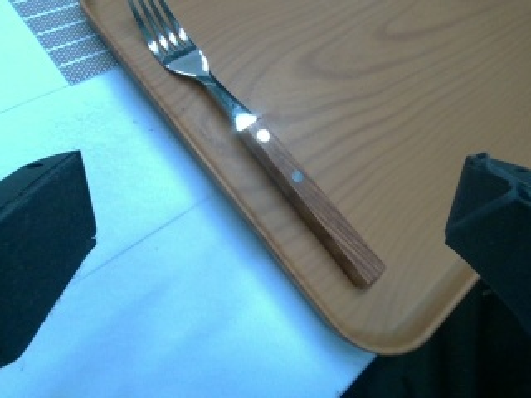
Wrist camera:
[request] If a divider is placed between the handle at <354, 256> and the fork at <178, 53>, on which side of it in the image does the fork at <178, 53> end up, right or left?
(a) left (b) right
[reply] a
[request] For a viewer looking at a mirror reflection of this photo, which item sits on the left-hand side, the fork at <178, 53> or the handle at <354, 256>?
(a) the handle (b) the fork
[reply] a
[request] Swinging the camera right or left would put the tray at <394, 87> closer to the centre of view. Which is it?
(a) left (b) right
[reply] b
